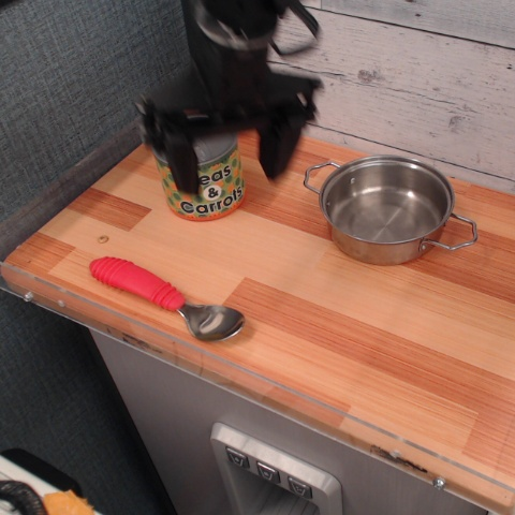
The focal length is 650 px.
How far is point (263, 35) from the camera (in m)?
0.323
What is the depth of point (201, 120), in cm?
37.0
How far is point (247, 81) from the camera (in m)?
0.347
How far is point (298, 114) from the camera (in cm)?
38.2
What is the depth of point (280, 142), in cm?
39.1
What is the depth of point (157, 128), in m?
0.359
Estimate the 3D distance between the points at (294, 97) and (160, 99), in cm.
7.9
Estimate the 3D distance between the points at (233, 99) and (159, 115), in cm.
4.7
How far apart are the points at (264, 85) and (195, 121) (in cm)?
4.6
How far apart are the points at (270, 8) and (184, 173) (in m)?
0.112
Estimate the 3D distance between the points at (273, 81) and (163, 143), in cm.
7.1
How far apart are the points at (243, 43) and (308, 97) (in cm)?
7.5
